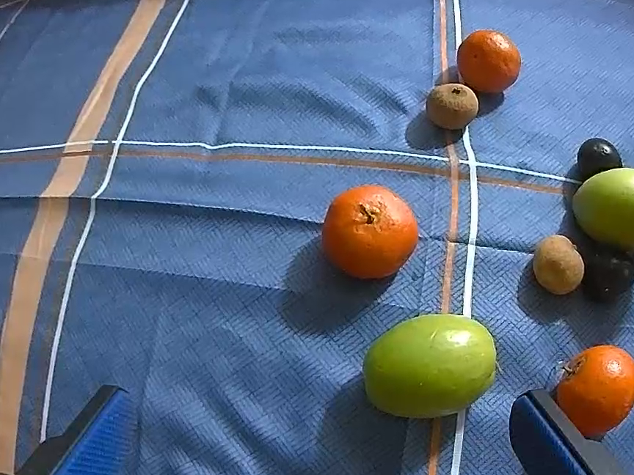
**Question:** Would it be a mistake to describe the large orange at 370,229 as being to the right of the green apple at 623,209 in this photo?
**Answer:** yes

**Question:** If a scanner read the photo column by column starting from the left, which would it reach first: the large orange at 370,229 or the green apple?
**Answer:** the large orange

